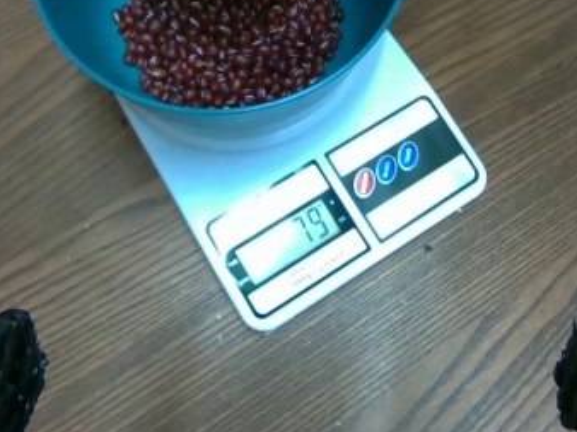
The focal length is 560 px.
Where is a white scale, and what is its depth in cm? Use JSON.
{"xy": [308, 195], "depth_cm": 29.4}
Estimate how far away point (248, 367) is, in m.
0.282
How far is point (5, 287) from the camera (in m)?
0.291
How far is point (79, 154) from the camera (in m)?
0.316
